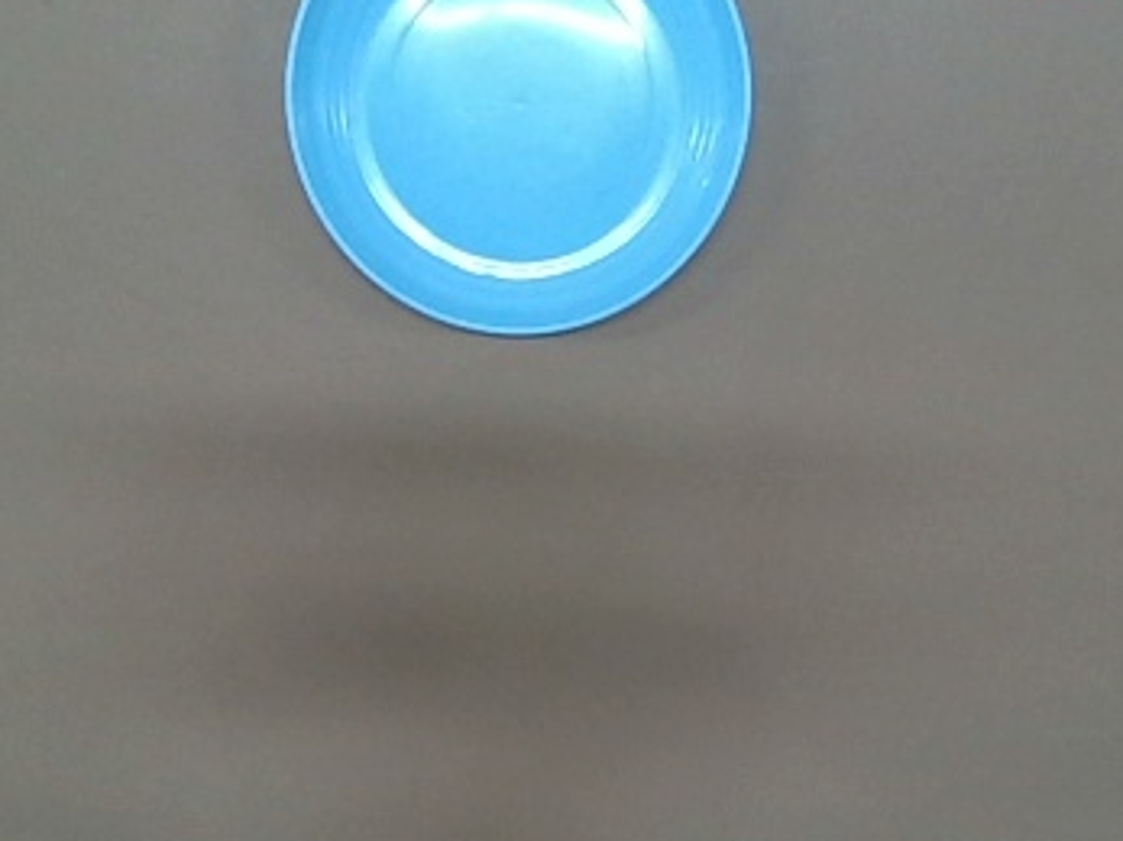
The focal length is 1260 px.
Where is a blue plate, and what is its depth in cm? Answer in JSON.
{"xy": [522, 46], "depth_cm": 54.3}
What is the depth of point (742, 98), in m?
0.532
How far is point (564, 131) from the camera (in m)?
0.552
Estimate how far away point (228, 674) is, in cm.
63.4
